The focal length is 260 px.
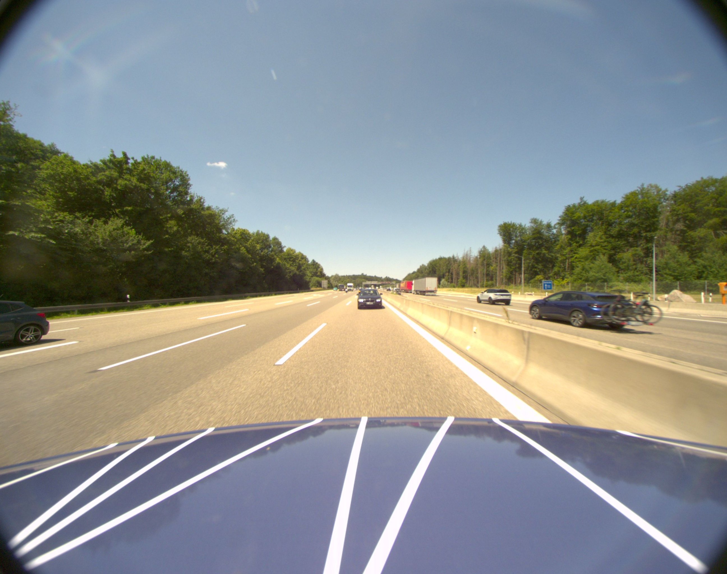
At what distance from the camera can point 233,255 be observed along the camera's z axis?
161ft

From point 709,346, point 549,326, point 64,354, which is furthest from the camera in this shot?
point 549,326

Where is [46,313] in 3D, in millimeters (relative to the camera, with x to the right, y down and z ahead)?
(-10503, 785, 8436)

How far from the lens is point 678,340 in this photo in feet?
25.9

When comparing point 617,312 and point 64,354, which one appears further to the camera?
point 617,312

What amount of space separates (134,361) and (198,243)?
41.2 meters

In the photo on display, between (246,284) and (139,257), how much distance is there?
29211 mm

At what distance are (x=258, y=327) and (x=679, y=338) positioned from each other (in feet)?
48.7

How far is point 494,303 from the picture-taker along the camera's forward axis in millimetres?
29649

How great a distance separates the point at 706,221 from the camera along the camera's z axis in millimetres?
42997

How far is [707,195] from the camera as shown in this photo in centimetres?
4421

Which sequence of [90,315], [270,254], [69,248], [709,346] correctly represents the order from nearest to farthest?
[709,346]
[90,315]
[69,248]
[270,254]

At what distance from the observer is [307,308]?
20789 mm

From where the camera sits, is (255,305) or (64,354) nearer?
(64,354)

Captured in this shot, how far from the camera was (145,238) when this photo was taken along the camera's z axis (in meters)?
27.3

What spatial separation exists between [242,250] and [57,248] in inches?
1301

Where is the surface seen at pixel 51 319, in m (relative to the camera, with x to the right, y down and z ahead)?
(-10.37, 0.97, 8.44)

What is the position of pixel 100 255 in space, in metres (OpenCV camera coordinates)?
(-23.47, -3.05, 22.65)

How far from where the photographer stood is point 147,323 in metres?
13.5

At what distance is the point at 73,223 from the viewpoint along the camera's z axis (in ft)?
77.8

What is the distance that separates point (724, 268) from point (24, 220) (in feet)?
275

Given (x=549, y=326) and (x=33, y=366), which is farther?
(x=549, y=326)

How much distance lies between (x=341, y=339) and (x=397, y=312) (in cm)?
870
